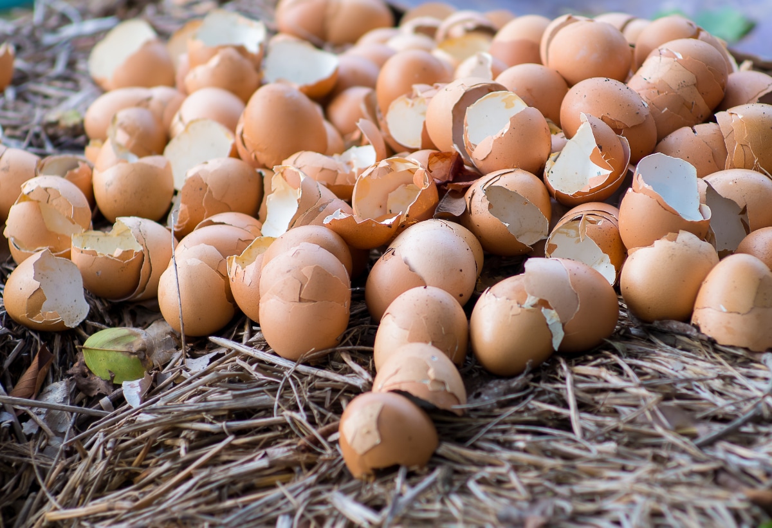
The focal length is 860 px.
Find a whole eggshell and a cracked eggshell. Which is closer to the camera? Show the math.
Whole eggshell: at (385, 434), depth ≈ 36.5 cm
Cracked eggshell: at (304, 301), depth ≈ 42.8 cm
Comparison: 36.5 < 42.8
Answer: whole eggshell
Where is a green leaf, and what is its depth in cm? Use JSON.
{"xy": [117, 354], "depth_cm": 46.9}
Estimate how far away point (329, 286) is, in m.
0.432
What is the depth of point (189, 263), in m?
0.476
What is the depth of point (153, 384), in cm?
46.0
